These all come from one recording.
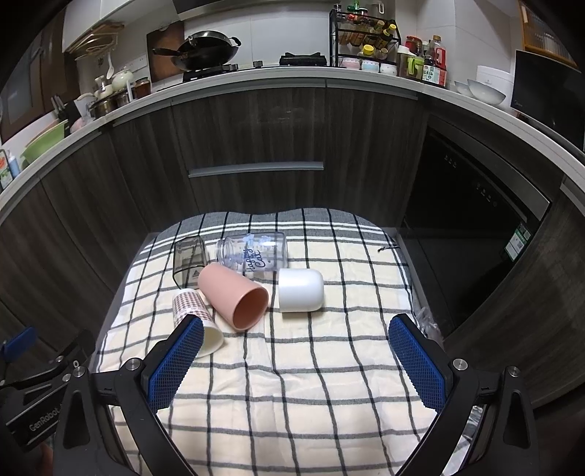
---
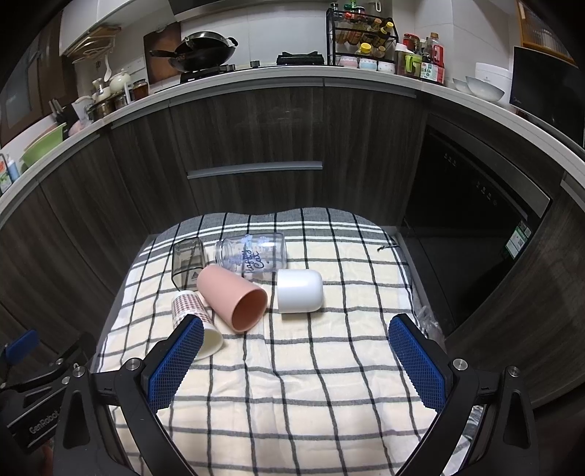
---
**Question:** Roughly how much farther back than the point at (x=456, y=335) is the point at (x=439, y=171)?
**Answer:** 92 millimeters

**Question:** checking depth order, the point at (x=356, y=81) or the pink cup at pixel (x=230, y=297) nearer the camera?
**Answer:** The pink cup at pixel (x=230, y=297)

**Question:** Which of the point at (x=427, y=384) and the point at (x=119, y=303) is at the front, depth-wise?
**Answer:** The point at (x=427, y=384)

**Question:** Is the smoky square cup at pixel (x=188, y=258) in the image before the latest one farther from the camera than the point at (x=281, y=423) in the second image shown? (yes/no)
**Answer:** Yes

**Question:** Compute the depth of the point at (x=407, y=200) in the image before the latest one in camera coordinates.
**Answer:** 969 millimeters

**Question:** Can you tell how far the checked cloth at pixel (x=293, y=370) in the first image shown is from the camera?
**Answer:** 285 millimeters

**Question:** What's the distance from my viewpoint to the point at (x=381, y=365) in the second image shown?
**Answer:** 278 millimeters

